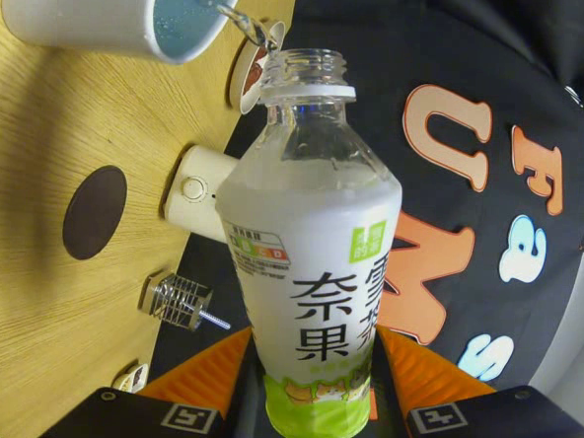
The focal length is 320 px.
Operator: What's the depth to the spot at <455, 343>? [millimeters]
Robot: 748 mm
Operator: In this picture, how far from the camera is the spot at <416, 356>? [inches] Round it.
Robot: 4 in
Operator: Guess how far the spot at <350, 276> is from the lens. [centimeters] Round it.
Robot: 9 cm
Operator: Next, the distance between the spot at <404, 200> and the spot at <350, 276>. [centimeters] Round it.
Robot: 68 cm
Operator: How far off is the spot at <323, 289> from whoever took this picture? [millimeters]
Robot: 89 mm
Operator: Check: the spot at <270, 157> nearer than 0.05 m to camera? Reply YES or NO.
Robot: NO
